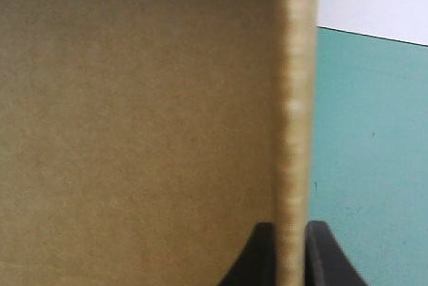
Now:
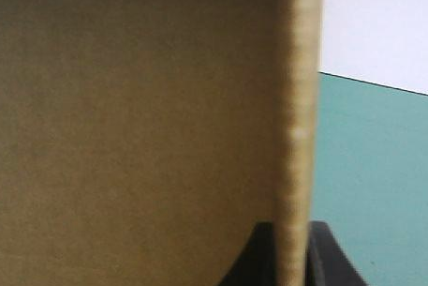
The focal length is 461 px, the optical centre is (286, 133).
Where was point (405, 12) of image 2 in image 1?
out of view
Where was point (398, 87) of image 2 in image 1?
[358, 34]
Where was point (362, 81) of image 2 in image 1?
[323, 28]
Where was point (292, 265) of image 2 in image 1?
moved
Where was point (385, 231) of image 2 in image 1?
[328, 158]
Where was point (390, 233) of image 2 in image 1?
[332, 160]
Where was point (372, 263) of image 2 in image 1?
[313, 185]
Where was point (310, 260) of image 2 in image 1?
on the gripper
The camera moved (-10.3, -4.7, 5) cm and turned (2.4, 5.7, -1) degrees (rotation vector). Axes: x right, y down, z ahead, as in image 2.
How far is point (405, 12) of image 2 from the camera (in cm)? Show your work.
Same point in image 1: out of view, so can't triangulate
Depth by eye ≈ 55.3 cm
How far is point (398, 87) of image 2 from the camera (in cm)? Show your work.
Same point in image 1: (358, 34)
Lens distortion: small
With the camera's turn undone = (358, 34) rotated by (-2.4, -5.7, 1) degrees = (313, 56)
Parallax in x = 313 − 398 = -85 px
Pixels from centre = 313 − 286 = 27 px
Depth = (focal length × move right − pixels from centre × move ahead) / parallax = (461 × (-10.3) − 27 × 5) / (-85) = (-4748.3 − 135) / (-85) = -4883.3 / (-85) = 57.5 cm
